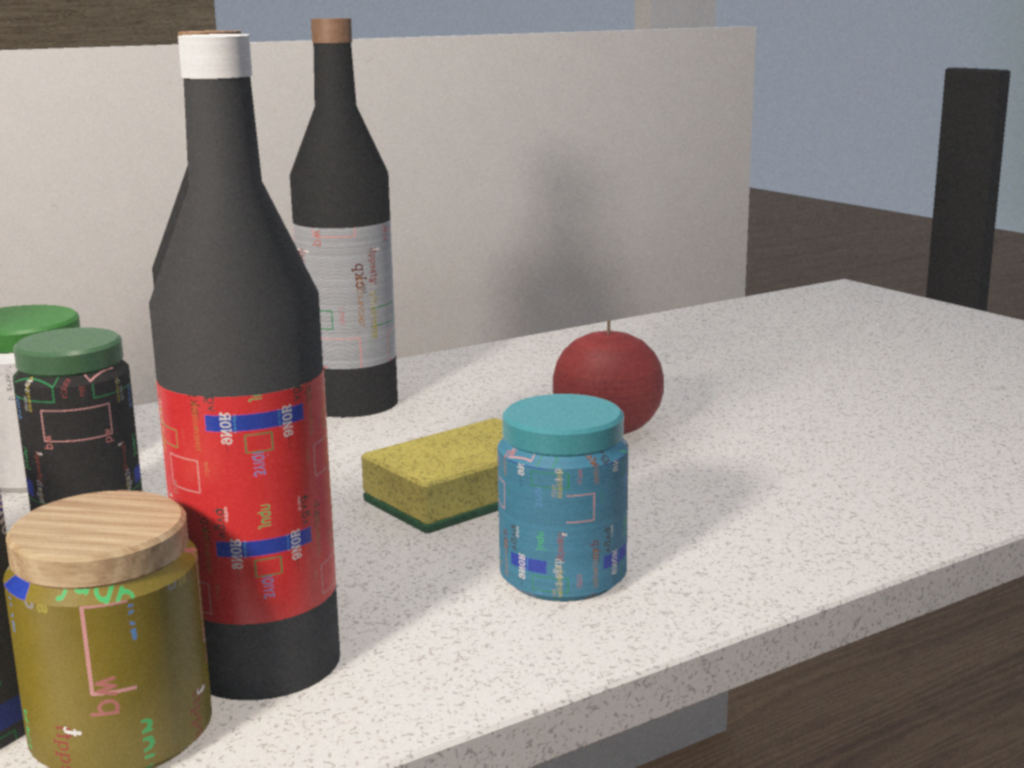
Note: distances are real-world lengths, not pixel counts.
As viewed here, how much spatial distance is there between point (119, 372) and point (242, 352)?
9.36 inches

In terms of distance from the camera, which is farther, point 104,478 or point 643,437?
point 643,437

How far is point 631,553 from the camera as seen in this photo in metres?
0.745

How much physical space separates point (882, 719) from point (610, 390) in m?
1.135

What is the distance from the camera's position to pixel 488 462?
2.621 feet

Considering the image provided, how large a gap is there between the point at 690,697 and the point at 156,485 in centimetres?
41.0

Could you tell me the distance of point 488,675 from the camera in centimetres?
61.3

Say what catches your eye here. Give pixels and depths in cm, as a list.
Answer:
- sponge (436,477): 77.5 cm

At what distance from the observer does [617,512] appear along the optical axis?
2.230ft

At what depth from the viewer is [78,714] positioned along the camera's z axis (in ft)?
1.706

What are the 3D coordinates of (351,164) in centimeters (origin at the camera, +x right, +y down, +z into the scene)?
(-12.0, -16.4, 94.1)

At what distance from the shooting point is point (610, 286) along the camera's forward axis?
1.489m

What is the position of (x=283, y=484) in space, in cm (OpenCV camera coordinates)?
(-10.3, 4.5, 57.0)

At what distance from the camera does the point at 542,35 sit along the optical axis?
1356mm

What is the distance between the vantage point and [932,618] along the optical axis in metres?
2.108

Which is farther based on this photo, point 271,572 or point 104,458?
point 104,458

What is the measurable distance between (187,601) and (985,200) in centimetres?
251.1

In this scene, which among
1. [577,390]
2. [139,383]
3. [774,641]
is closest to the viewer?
[774,641]
